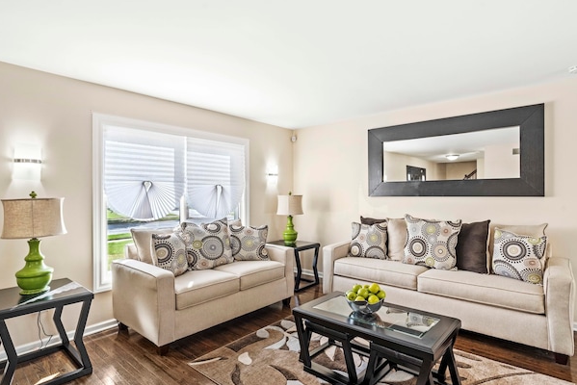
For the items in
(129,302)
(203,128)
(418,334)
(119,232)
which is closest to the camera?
(418,334)

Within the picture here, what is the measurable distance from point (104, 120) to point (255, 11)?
206 cm

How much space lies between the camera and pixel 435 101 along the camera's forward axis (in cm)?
378

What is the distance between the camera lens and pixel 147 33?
2.13 m

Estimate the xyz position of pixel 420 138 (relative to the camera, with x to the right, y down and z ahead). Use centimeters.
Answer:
(164, -67, 398)

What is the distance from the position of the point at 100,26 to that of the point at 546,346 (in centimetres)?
394

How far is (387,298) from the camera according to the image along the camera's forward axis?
11.1ft

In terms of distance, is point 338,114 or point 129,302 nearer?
point 129,302

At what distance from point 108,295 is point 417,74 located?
11.9 ft

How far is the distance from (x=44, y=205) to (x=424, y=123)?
3922mm

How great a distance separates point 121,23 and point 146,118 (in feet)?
5.12

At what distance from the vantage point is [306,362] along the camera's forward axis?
2.33 meters

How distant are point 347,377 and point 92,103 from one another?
323 cm

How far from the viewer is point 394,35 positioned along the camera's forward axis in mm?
2219

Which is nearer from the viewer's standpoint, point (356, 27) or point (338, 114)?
point (356, 27)

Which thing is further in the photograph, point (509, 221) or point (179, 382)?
point (509, 221)

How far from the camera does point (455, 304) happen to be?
2.92 metres

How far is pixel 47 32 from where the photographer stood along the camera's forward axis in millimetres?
2112

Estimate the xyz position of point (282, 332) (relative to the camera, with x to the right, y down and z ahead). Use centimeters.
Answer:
(-5, 130, 298)

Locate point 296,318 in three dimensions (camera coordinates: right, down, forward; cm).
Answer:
(6, 93, 236)

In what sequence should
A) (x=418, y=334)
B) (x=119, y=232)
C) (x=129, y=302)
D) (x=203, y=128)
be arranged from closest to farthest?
(x=418, y=334) < (x=129, y=302) < (x=119, y=232) < (x=203, y=128)

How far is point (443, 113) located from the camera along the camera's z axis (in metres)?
3.80

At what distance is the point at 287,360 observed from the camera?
2494 millimetres
